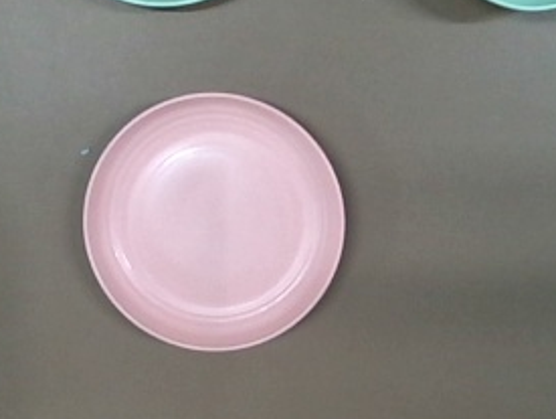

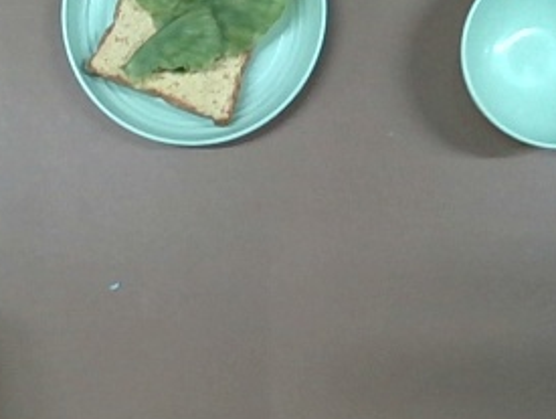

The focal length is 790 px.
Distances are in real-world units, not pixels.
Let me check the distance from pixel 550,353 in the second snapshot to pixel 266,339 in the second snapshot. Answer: The distance is about 8.4 inches.
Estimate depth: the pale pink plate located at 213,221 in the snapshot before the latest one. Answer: Roughly 24.3 inches from the viewpoint.
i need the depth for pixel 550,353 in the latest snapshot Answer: About 23.9 inches from the camera.
